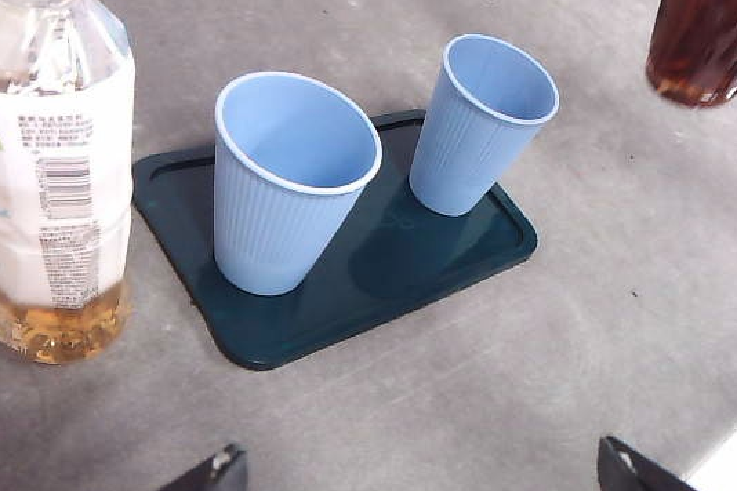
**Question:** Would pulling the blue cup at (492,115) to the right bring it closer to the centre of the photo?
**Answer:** no

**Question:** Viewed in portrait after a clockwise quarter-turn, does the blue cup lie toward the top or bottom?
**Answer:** bottom

